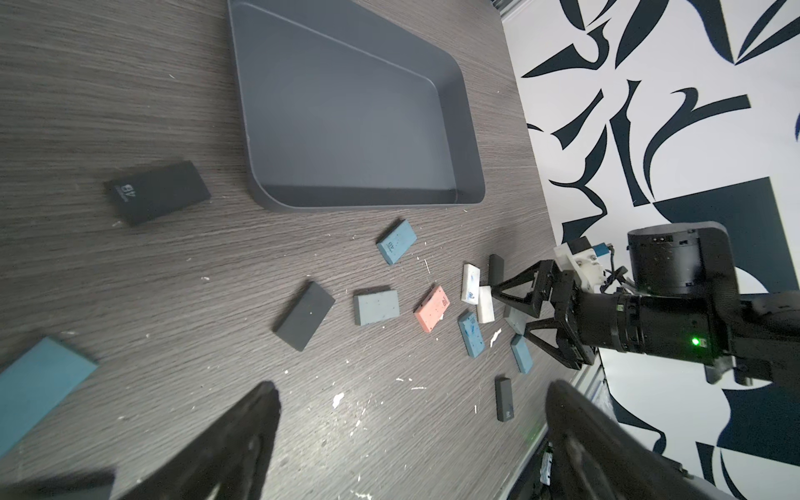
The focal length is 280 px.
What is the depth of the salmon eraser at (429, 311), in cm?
32.2
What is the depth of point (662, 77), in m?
0.490
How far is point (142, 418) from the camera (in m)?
0.156
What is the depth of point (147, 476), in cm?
15.4
